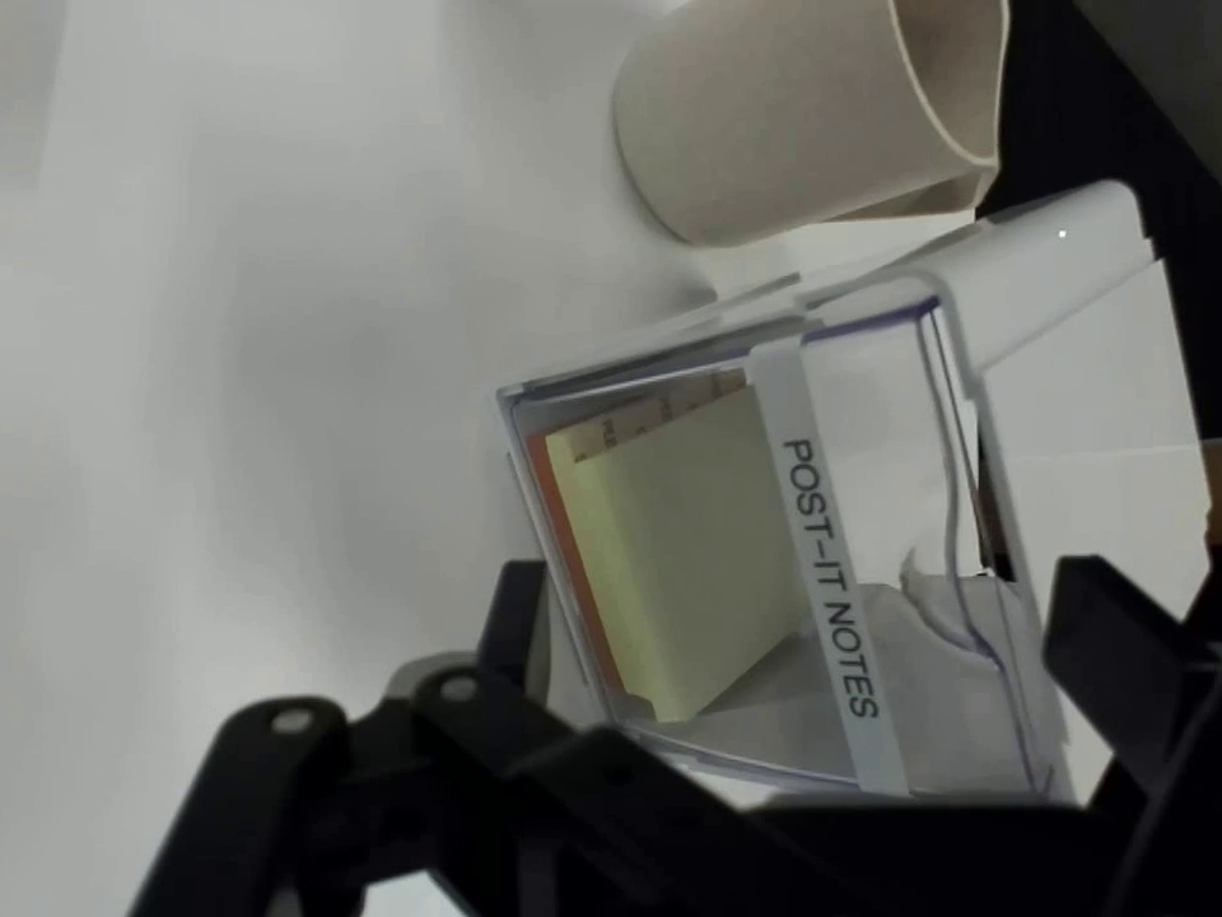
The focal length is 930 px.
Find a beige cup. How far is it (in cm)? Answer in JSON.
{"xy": [802, 106], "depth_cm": 25.6}
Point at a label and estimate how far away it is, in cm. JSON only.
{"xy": [773, 361], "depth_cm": 17.9}
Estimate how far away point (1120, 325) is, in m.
0.22
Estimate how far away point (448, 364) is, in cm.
25.2
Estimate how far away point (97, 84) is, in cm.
19.5
